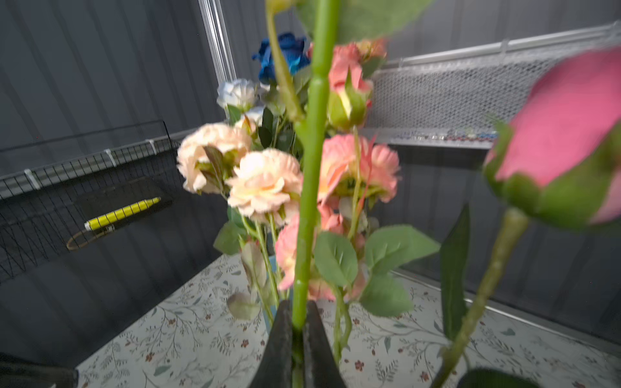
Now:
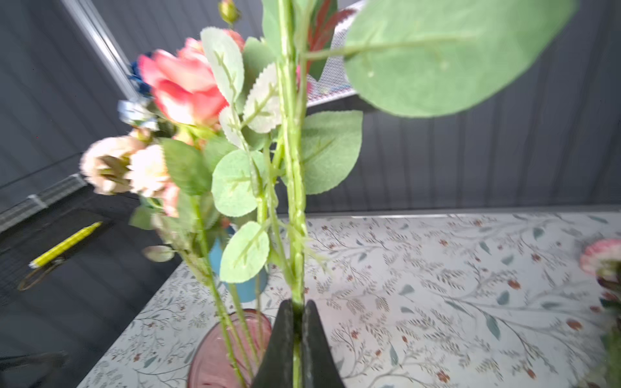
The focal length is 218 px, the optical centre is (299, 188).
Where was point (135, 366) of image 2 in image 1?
[145, 368]
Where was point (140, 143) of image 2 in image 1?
[249, 140]
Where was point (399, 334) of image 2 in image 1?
out of view
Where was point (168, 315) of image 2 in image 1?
[192, 318]
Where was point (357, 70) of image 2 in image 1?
moved
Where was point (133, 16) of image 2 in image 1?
[251, 2]
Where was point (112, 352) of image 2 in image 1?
[127, 335]
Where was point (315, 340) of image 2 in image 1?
on the gripper
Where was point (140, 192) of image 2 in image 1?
[238, 207]
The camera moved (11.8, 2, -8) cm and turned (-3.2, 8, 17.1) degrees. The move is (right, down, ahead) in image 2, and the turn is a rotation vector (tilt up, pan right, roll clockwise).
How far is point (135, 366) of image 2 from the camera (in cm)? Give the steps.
Same point in image 1: (145, 368)
Lens distortion: small, but non-square pixels can throw off triangulation
Depth by eye ≈ 51.0 cm
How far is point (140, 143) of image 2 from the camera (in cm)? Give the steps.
Same point in image 1: (249, 140)
Lens distortion: small
Without the rotation = (249, 140) rotated by (3.2, -8, -17.1) degrees = (200, 147)
Disparity in x = 200 - 140 = 60 px
Pixels from centre = 200 - 299 = -99 px
Depth = (focal length × move right - pixels from centre × move ahead) / disparity = (218 × 11.8 - (-99) × (-8)) / 60 = (2572.4 - 792) / 60 = 1780.4 / 60 = 29.7 cm
